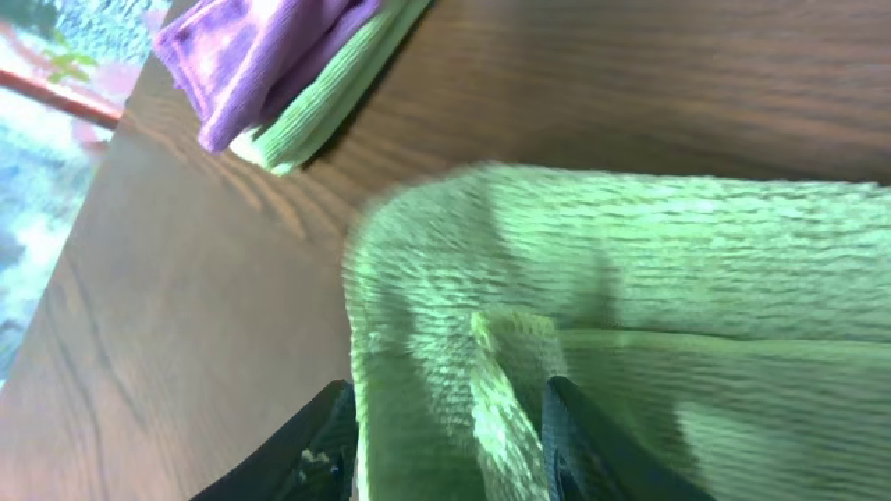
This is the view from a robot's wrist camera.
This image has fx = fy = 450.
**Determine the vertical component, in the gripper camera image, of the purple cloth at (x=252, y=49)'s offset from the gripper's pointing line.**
6.9 centimetres up.

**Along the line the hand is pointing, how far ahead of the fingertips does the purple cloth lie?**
About 17.9 centimetres.

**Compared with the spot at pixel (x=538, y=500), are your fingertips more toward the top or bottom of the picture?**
Top.

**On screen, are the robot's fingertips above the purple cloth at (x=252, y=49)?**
No.

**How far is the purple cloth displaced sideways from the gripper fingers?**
9.8 centimetres left.

